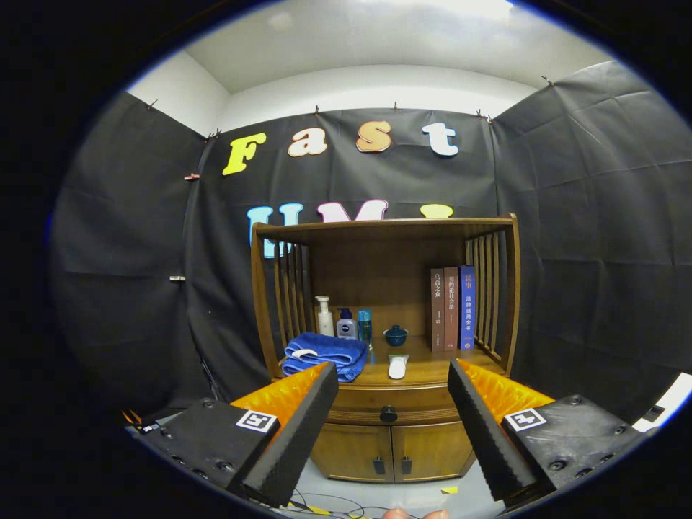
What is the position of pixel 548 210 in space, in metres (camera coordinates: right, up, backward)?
(0.862, 0.269, -0.732)

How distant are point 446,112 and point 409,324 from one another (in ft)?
4.900

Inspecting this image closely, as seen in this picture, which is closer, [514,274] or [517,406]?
[517,406]

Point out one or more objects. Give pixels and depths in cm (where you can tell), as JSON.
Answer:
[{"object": "folded blue towel", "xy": [324, 355], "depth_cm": 49.4}, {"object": "floor", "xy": [332, 500]}, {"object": "dark round knob", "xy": [389, 414], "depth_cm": 37.4}, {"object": "small blue bowl", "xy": [395, 336], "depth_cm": 63.8}, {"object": "countertop", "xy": [425, 368], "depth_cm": 47.6}]

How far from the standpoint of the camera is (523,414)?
50mm

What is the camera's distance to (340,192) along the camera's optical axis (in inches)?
44.00

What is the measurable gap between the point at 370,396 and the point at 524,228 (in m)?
1.045

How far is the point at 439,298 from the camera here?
0.573 m

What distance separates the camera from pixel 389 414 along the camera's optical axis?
1.227ft

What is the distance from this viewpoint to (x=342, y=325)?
681mm

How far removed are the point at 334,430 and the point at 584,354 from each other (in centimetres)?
91.9

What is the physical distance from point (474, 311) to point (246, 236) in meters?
1.111

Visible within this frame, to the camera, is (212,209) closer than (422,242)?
No

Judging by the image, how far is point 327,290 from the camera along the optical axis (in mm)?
799

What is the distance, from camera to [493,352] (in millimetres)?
461

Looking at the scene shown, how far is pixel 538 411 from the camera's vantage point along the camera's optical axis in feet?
0.154

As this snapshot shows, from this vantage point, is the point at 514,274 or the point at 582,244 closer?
the point at 514,274

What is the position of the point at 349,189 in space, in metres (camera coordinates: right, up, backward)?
(0.008, 0.389, -1.113)
